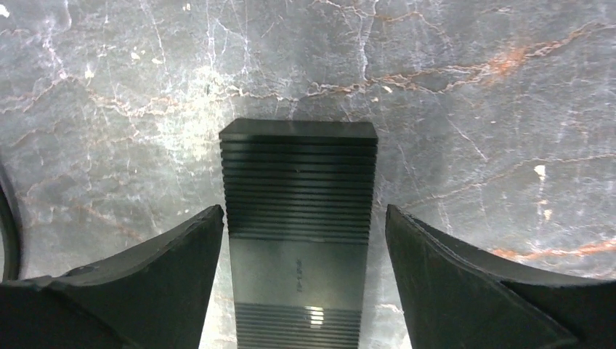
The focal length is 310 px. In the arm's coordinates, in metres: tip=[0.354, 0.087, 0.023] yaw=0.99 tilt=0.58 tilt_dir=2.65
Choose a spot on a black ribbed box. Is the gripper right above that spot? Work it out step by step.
Black ribbed box: pixel (300, 163)
Where the gripper would land: (304, 211)
Gap right in the picture ≈ 0.000 m
Gap up in the picture ≈ 0.026 m
Picture right, in the arm's axes = (cos(yaw), sin(yaw)) = (cos(0.99), sin(0.99)) = (0.549, 0.836)
Picture up, in the arm's axes = (-sin(yaw), cos(yaw)) = (-0.836, 0.549)
Move = gap right × picture right + gap up × picture up = 0.000 × (0.549, 0.836) + 0.026 × (-0.836, 0.549) = (-0.022, 0.014) m
New position = tip + move = (0.354, 0.087) + (-0.022, 0.014) = (0.332, 0.101) m
Length of the move = √((-0.022)² + 0.014²) = 0.026 m
Lined up (within 0.02 m)? 0.026 ≥ 0.02, so no
